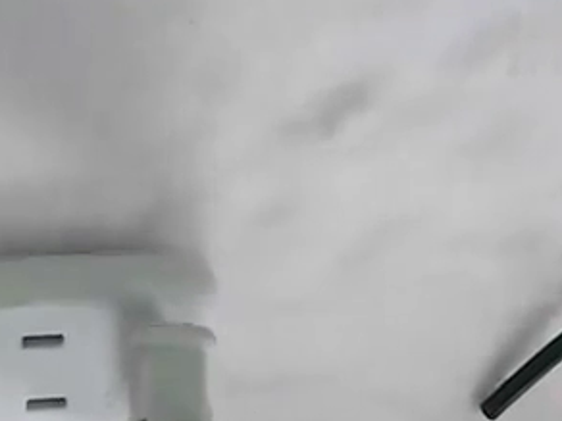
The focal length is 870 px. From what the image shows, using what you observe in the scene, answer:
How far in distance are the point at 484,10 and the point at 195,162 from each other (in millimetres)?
58

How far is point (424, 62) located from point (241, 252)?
1.88 inches

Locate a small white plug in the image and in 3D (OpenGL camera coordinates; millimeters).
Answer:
(170, 373), at (-17, -26, -135)

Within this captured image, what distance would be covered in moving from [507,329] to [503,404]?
16 mm

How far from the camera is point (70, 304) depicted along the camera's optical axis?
0.504 feet

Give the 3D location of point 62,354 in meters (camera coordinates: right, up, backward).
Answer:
(-0.040, -0.026, -0.156)

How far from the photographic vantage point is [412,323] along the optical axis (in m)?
0.180

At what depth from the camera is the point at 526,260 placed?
0.597ft

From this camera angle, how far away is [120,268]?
0.157 metres

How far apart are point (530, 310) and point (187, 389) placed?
84mm

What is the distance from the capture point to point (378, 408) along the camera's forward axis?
184mm

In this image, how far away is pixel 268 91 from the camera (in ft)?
0.518

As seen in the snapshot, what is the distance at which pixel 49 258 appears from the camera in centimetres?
15.5

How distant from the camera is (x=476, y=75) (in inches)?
6.59

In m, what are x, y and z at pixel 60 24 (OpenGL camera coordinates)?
(-0.037, 0.031, -0.145)
